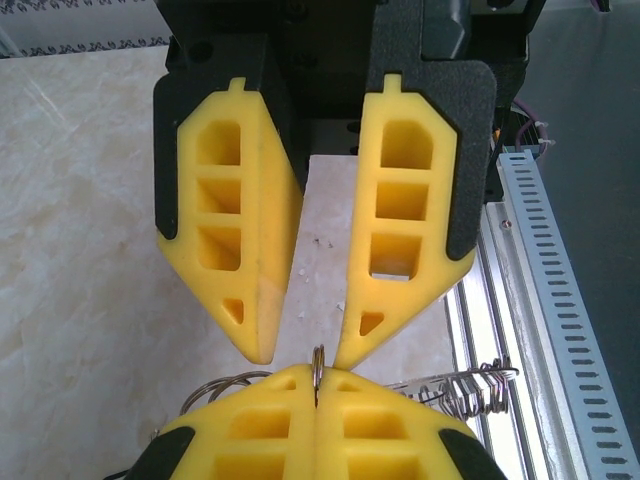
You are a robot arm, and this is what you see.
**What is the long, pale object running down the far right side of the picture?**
A grey strip with many slots

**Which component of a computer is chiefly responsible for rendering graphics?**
The graphics processing unit (GPU)

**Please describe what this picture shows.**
Two pairs of yellow gripper fingers with black mounts meet above a pale, marble-patterned surface, with shiny metal wire loops near the lower pair and long rails along the right side.

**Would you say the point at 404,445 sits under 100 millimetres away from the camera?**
yep

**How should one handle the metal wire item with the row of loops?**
Grip it gently, without bending the wire.

